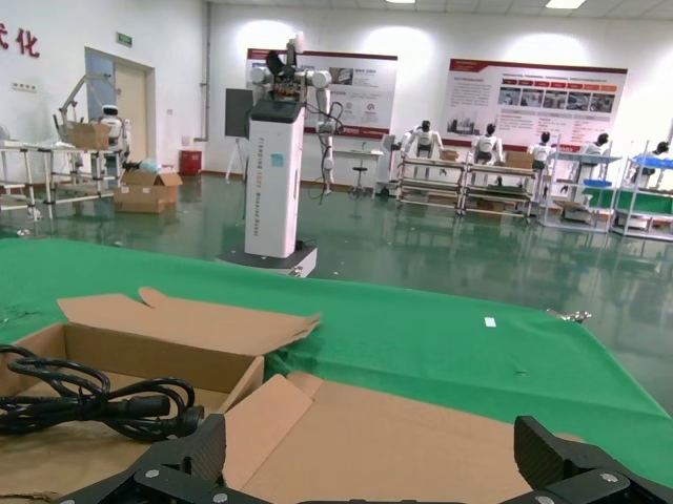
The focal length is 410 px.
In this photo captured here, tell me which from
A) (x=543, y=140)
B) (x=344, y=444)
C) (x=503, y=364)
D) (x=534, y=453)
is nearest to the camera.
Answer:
(x=534, y=453)

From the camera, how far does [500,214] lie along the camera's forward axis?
593.0 centimetres

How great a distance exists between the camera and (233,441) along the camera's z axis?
0.325 m

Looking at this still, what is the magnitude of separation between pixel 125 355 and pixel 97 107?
607.4 centimetres

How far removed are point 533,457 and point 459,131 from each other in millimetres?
6787

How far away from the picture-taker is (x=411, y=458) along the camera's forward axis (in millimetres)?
374

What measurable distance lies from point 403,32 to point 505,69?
162.5 centimetres

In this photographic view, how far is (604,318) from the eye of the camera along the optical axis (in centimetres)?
281.6

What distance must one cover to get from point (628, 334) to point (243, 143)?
19.497 ft

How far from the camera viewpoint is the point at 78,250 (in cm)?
88.3

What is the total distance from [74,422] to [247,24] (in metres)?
7.461

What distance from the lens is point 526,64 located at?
19.640ft

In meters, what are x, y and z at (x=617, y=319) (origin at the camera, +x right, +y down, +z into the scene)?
(1.923, 0.451, 2.811)

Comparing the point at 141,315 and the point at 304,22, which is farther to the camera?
the point at 304,22

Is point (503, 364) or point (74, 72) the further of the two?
point (74, 72)

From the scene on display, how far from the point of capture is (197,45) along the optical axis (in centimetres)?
678.4

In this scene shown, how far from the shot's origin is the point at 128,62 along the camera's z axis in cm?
576.4

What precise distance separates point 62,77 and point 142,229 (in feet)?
8.303

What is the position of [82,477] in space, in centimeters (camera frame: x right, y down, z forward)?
(-21.2, 18.4, 33.6)

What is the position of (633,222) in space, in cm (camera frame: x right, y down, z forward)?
(386.5, -42.5, 534.4)

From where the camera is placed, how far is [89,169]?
517.9 centimetres

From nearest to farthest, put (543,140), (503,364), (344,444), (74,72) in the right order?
(344,444), (503,364), (74,72), (543,140)

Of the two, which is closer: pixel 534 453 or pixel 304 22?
pixel 534 453
